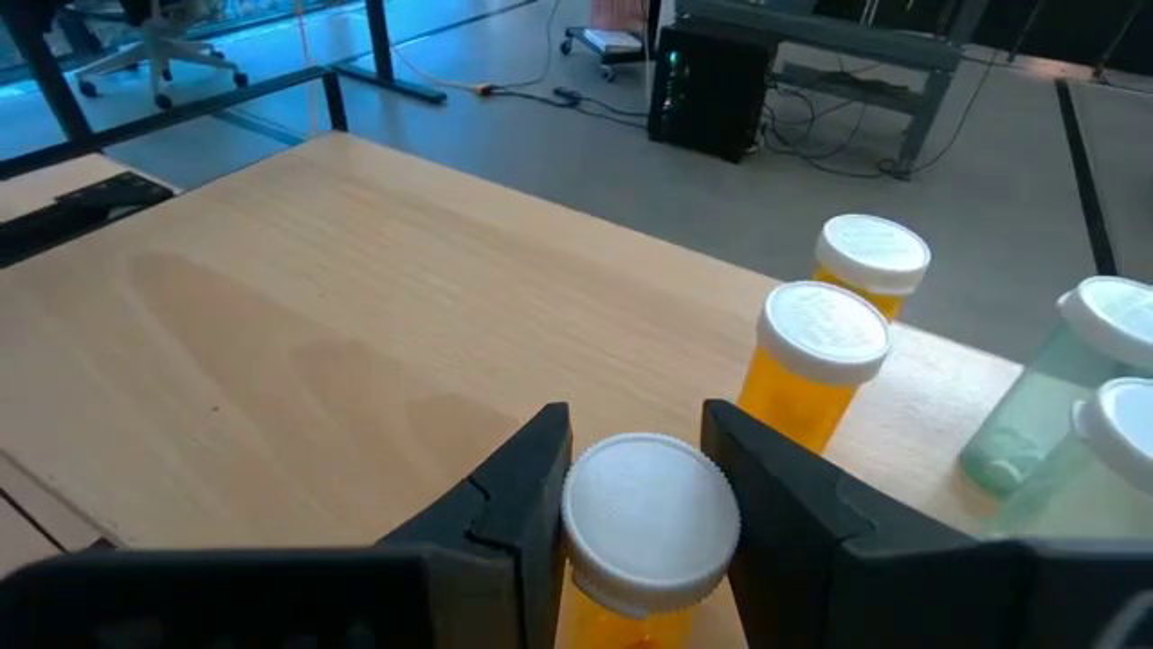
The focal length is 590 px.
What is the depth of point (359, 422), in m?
0.167
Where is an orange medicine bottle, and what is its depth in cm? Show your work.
Pixel: (822, 330)
Edges: (757, 328), (858, 387)
Size in the image = √((858 − 757)² + (387 − 328)²) = 117 px
Actual size ≈ 2.4 cm
Depth = focal length × actual size / size in the image = 590 × 2.4 / 117 = 12.1 cm
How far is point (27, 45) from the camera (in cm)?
174.7
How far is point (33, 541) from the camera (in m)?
0.280
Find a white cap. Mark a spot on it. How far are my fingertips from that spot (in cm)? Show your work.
Where the fingertips would meet: pixel (644, 424), depth ≈ 10.9 cm
White cap: pixel (651, 516), depth ≈ 7.9 cm
Forward = object depth − fingertip depth = 7.9 − 10.9 = -3.0 cm
Right of the fingertips ≈ -0.2 cm
Down from the fingertips ≈ 0.7 cm
Straight-line distance = √(forward² + right² + down²) = √((-3.0)² + (-0.2)² + 0.7²) = 3.1 cm
